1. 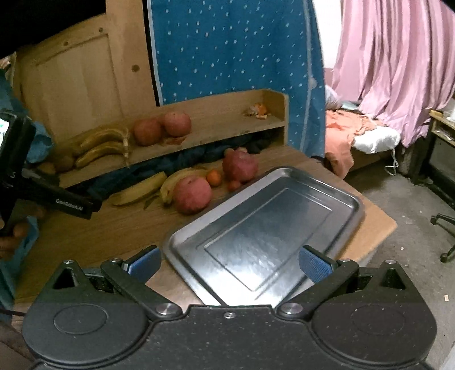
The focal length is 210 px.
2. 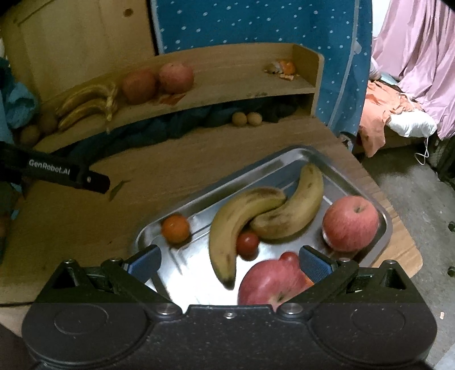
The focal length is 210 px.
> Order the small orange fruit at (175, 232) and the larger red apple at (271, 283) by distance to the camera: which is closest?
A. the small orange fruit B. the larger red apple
B
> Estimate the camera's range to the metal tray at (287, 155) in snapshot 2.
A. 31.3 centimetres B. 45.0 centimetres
A
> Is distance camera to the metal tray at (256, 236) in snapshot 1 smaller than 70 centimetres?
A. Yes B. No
A
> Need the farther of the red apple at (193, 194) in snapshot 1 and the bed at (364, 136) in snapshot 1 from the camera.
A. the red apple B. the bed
B
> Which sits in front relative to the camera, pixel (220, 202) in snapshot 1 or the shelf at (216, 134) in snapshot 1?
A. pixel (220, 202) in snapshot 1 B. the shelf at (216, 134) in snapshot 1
A
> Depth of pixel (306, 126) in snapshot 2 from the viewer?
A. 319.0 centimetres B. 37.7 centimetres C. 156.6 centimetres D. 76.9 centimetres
B
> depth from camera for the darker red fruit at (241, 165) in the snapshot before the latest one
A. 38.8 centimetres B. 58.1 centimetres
A
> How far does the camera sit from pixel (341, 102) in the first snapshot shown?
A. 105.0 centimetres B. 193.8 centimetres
B
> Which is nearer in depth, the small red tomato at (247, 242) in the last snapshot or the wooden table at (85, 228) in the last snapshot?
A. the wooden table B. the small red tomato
B
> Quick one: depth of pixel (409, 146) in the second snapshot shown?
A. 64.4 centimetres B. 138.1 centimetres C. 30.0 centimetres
B
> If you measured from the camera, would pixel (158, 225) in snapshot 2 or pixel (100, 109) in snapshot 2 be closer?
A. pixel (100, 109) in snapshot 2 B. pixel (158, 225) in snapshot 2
B
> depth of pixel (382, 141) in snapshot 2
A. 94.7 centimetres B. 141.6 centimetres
A
